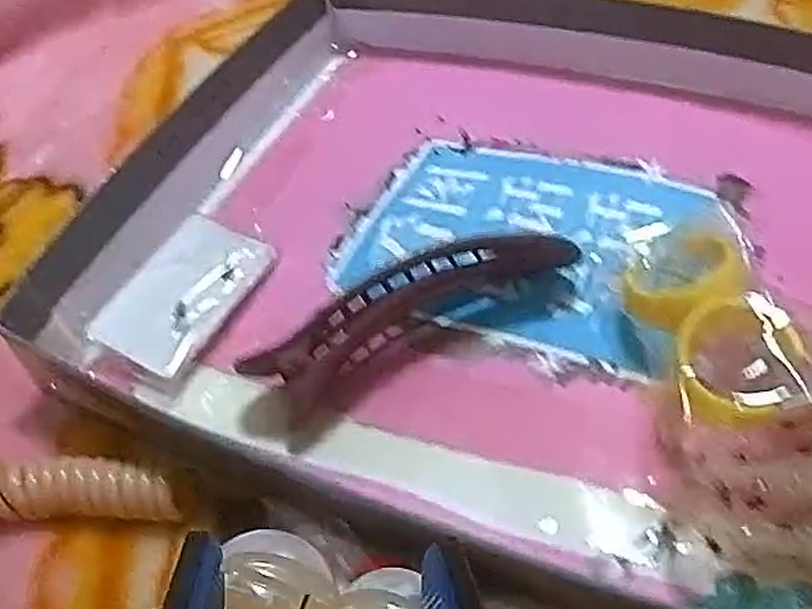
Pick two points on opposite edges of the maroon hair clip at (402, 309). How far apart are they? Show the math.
Physical span: about 9.0 cm
Edges: (277, 380), (538, 233)
Span in pixels = sqrt((538 - 277)^2 + (380 - 233)^2) = 300 px
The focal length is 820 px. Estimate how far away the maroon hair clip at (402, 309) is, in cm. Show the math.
Depth = focal length * physical span / span in pixels = 820 * 9.0 / 300 = 24.6 cm
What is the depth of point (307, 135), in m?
0.339
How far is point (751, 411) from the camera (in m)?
0.185
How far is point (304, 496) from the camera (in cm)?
20.3
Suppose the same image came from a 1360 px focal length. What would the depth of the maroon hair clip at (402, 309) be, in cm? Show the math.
Depth = focal length * physical span / span in pixels = 1360 * 9.0 / 300 = 40.8 cm
